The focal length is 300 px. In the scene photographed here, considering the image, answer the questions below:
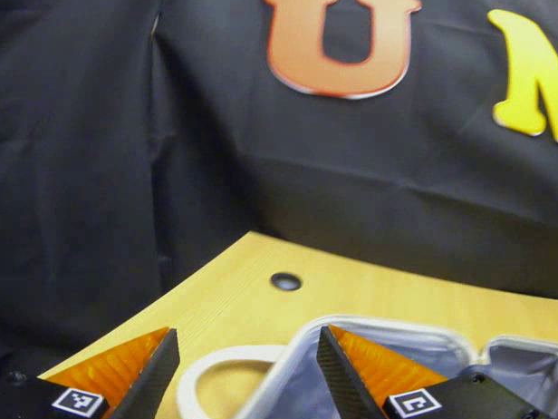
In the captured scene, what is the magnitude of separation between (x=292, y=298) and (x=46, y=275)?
21.01 inches

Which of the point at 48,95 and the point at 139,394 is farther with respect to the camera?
the point at 48,95

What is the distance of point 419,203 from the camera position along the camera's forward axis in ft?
1.603

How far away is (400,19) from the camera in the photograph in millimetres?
401

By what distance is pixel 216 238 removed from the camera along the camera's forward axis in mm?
665

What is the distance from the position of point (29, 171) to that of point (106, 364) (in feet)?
1.813

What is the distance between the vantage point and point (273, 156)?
1.842 ft

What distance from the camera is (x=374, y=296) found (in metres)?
0.435

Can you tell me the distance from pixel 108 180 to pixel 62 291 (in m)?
0.315

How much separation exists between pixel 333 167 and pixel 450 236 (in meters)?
0.271

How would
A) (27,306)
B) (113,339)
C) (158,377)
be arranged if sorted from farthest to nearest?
(27,306)
(113,339)
(158,377)

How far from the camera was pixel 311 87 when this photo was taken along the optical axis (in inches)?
19.72

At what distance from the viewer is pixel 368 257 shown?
55.3 cm

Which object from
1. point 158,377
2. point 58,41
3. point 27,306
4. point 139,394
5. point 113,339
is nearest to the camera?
point 139,394

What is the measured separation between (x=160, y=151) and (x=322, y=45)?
16.57 inches

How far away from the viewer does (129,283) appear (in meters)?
0.622

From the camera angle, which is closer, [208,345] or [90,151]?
[208,345]

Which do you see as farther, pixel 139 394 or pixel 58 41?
pixel 58 41

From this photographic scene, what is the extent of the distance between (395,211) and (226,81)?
43.7 cm

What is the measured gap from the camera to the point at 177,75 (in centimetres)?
53.7

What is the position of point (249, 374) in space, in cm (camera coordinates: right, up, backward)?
(-2.6, -18.7, -24.6)

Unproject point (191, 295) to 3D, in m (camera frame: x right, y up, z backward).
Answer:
(-0.117, -0.132, -0.363)

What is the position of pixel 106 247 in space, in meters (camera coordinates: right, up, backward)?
(-0.385, -0.096, -0.563)
